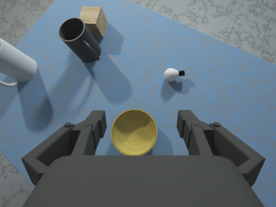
Query: Is pixel x=16, y=45 at a shallower depth than the cube @ x=95, y=20? True or false?
Result: False.
Query: what depth is the bowl @ x=133, y=133 at
Result: 0.373 m.
Query: What distance separates the mug @ x=78, y=43 from the camera?
Result: 0.372 m.
Query: Ranking pixel x=39, y=125 and the bulb @ x=173, y=74 by distance from the camera, which comes out farther?
Result: Pixel x=39, y=125.
Query: Range to pixel x=269, y=17?
Result: 1.281 m.
Query: What's the depth to pixel x=98, y=35?
Result: 0.456 m.
Query: So how far away from us is pixel x=239, y=67 in this picture?
Result: 0.376 m.
Query: quick q: pixel x=263, y=183 under 0.1 m from the cam? True or false?
Result: False.
